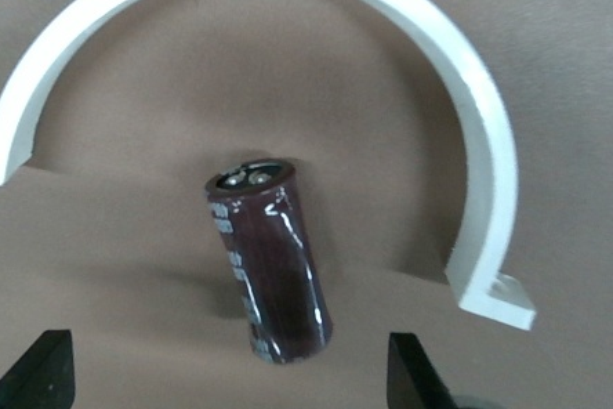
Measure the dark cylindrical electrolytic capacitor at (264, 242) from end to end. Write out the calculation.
True size ≈ 6.7 cm
Edge pixels: (246, 163), (293, 361)
Apparent size = √((293 − 246)² + (361 − 163)²) = 204 px
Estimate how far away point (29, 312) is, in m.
0.195
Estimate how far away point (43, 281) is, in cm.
19.1
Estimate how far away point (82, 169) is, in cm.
17.9
